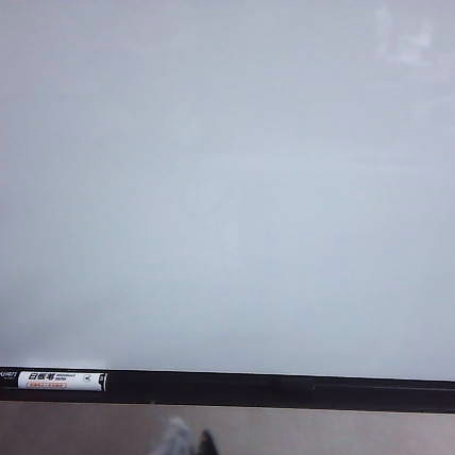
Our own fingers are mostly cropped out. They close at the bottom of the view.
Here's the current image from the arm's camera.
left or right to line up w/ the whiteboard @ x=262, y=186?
right
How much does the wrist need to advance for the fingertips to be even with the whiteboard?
29.9 cm
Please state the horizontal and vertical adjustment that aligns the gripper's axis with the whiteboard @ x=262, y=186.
right 2.5 cm, down 5.8 cm
